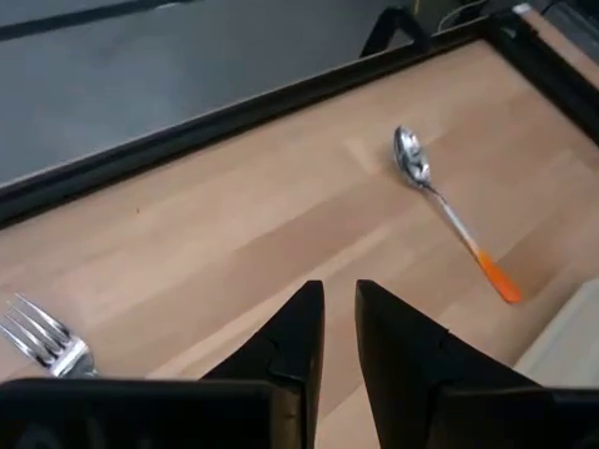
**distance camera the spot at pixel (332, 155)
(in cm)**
40.8 cm.

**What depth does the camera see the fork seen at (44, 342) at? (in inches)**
10.1 in.

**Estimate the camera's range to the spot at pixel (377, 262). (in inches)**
14.3 in.

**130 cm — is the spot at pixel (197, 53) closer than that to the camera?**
Nope.

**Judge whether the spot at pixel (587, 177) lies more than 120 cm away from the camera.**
Nope.

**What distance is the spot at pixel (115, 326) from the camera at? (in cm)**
27.5 cm.

